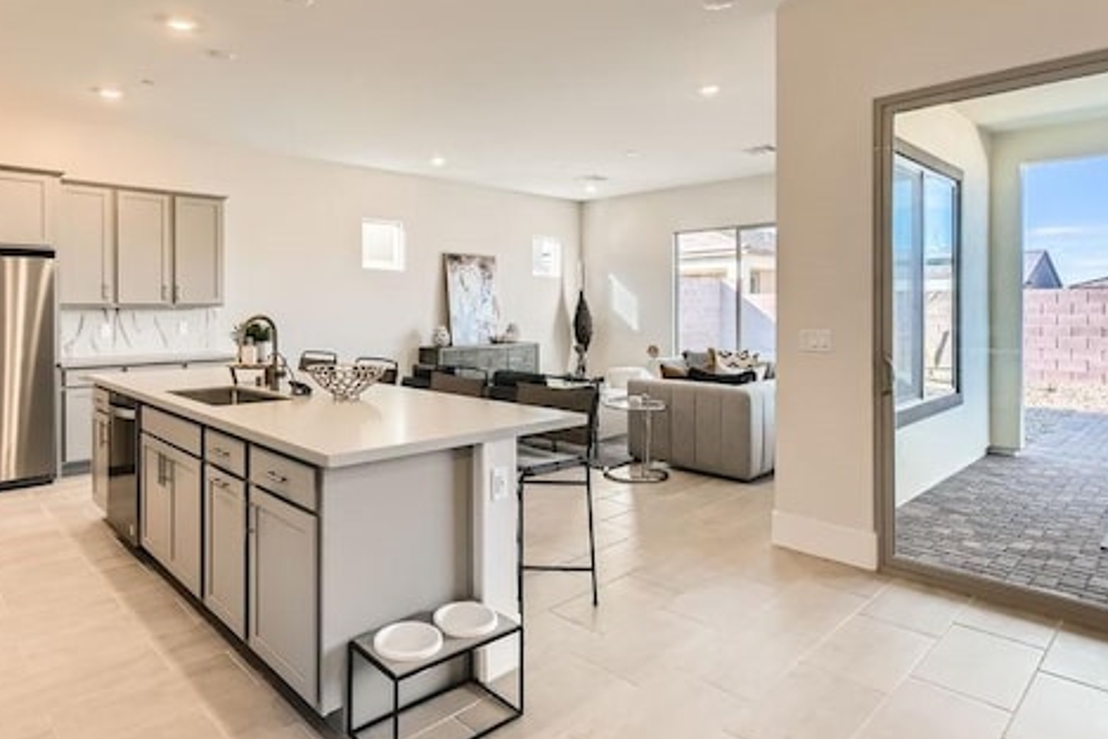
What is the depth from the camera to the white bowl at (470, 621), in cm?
227.7
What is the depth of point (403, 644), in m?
2.160
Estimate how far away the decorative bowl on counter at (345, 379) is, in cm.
321.1
